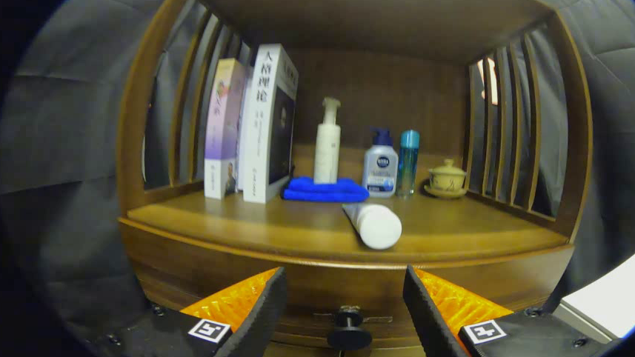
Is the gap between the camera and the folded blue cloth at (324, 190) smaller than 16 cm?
no
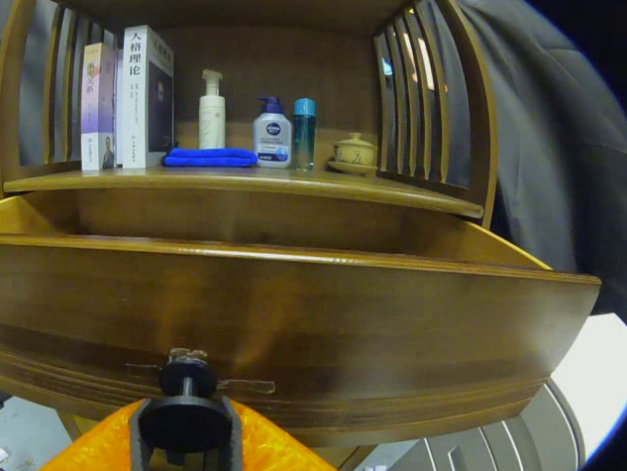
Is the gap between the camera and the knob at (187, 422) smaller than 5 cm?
no
